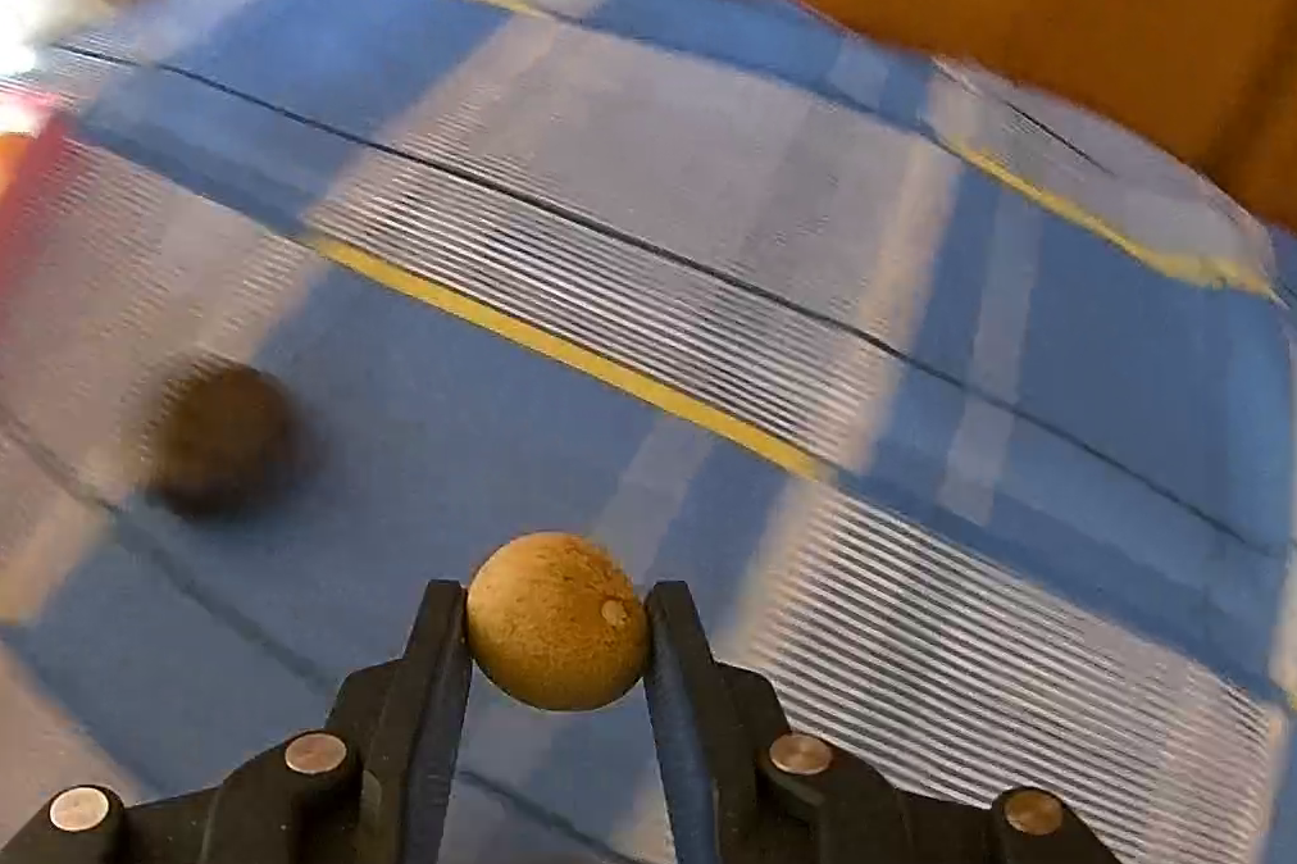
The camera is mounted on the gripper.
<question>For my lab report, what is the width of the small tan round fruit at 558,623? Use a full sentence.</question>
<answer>A gripper closing on the small tan round fruit at 558,623 needs an opening of about 2.6 cm.</answer>
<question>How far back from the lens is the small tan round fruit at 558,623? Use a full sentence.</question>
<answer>The distance from the camera to the small tan round fruit at 558,623 is 10.4 cm.</answer>
